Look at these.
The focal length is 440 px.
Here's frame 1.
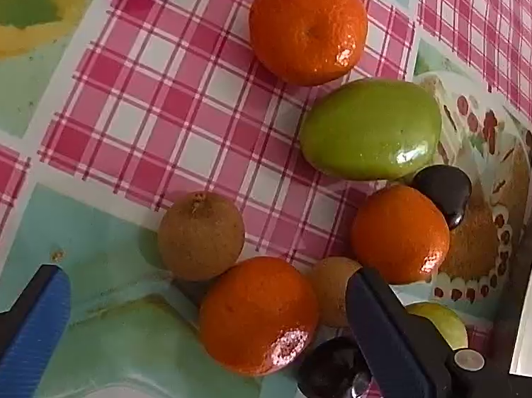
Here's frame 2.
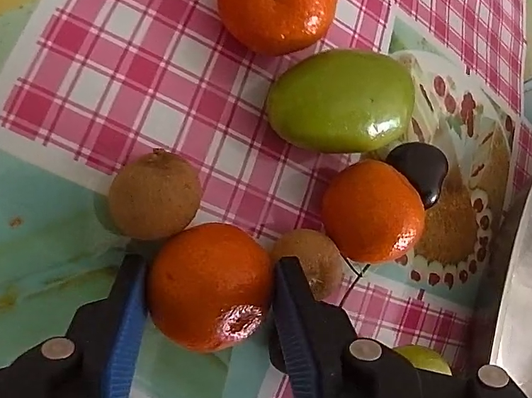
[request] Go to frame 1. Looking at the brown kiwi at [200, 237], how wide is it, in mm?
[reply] 25
